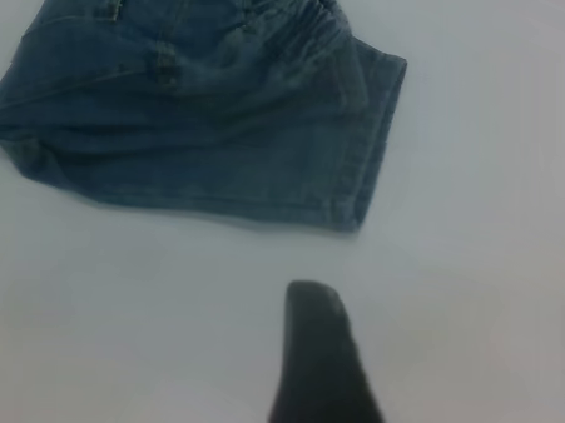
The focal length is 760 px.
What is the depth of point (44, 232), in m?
0.514
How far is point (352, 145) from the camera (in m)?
0.545
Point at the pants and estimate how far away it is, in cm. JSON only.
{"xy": [196, 96], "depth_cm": 51.6}
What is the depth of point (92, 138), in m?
0.535
